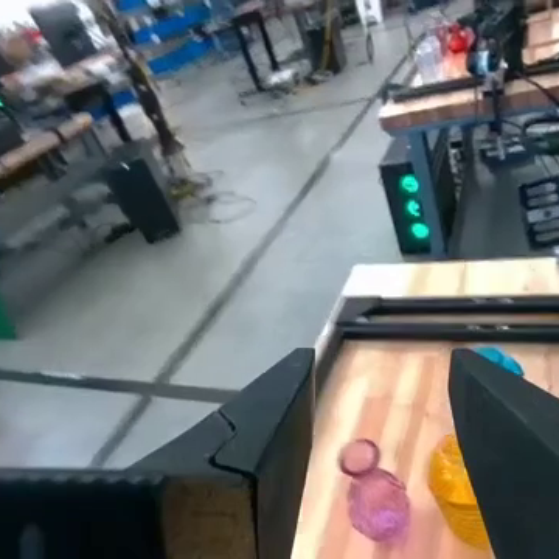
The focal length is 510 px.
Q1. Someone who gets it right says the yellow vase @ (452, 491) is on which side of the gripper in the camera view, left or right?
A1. Right

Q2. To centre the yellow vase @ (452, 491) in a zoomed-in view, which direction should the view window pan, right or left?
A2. Right

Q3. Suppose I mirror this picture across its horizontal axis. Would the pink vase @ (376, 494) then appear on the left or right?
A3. Right

